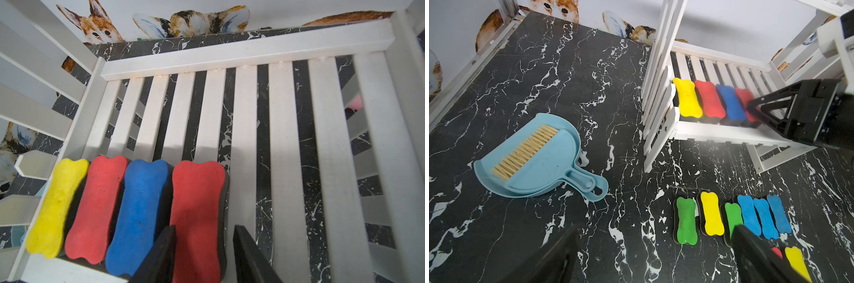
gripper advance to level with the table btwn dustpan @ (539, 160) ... 17 cm
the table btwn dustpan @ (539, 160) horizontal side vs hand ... left
